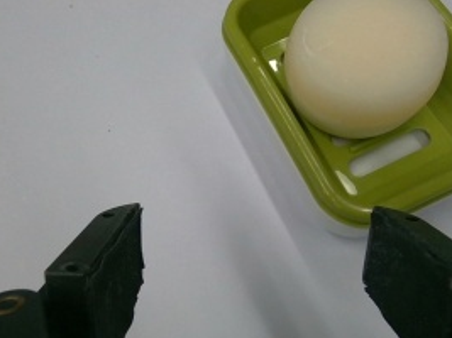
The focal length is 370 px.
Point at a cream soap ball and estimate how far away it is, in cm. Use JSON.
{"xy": [366, 49], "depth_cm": 14.7}
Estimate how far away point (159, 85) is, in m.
0.21
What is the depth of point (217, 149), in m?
0.19
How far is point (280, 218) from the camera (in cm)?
17.7
